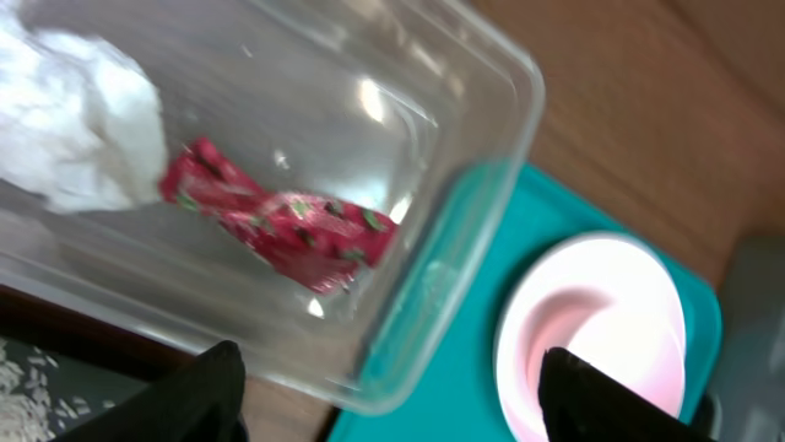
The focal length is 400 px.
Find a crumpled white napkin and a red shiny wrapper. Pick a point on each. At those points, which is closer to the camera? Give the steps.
Crumpled white napkin: at (80, 123), depth: about 19.5 cm
Red shiny wrapper: at (281, 221), depth: about 22.4 cm
Comparison: 19.5 < 22.4
Answer: crumpled white napkin
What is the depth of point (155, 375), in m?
0.237
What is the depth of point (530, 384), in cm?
31.0
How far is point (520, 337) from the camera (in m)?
0.304
